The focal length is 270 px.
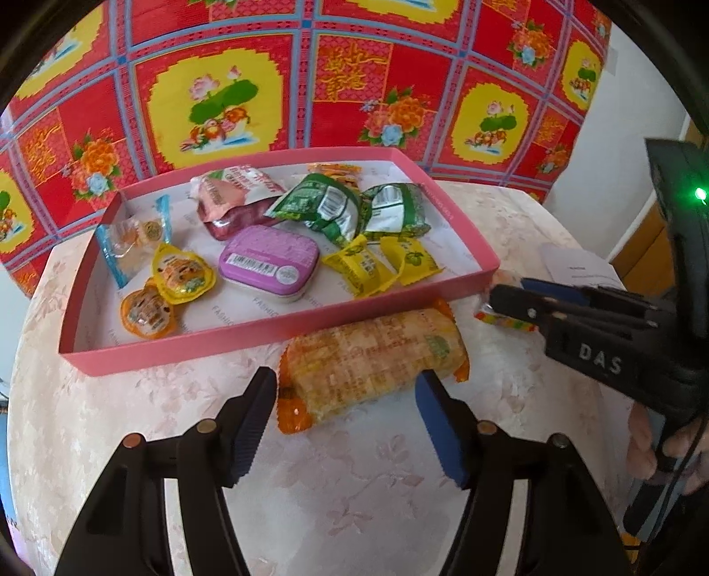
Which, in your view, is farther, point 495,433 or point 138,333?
point 138,333

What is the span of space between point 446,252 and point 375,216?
2.46 inches

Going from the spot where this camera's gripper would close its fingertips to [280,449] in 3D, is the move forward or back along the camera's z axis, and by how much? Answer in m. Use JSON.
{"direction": "back", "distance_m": 0.018}

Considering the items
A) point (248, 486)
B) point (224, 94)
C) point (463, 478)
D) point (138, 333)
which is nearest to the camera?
point (463, 478)

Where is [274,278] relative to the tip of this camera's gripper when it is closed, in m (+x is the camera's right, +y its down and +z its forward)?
(-0.038, -0.048, 0.017)

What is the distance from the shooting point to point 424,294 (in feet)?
0.475

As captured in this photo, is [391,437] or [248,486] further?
[391,437]

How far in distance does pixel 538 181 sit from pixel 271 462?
49.9 cm

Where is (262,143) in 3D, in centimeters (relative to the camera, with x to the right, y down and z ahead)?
(-7.2, -14.1, 20.4)

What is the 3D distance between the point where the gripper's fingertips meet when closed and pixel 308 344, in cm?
2.2

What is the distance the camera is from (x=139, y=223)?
0.473 ft

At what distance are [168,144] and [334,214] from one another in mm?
165

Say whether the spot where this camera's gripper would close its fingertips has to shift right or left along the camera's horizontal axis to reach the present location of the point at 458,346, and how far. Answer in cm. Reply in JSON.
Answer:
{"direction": "right", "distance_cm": 5.8}

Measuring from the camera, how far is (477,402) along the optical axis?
13.4 cm

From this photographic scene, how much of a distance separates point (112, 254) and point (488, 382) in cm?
26.4

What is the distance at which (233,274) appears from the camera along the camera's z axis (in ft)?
0.485

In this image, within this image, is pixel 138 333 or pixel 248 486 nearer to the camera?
pixel 248 486

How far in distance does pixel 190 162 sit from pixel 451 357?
252mm

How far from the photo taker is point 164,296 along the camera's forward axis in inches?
5.20

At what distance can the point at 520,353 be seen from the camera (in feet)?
0.510

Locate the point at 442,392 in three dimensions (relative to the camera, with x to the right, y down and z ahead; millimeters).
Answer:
(37, 34, 94)

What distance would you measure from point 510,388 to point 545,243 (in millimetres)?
193

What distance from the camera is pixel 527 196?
30.0 centimetres

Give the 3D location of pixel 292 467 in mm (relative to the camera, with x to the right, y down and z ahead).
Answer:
(-24, 77, 108)

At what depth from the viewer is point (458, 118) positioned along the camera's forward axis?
223mm

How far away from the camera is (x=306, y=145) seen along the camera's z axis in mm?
220

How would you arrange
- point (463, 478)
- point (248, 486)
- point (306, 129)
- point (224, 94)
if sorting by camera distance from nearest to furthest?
1. point (463, 478)
2. point (248, 486)
3. point (224, 94)
4. point (306, 129)
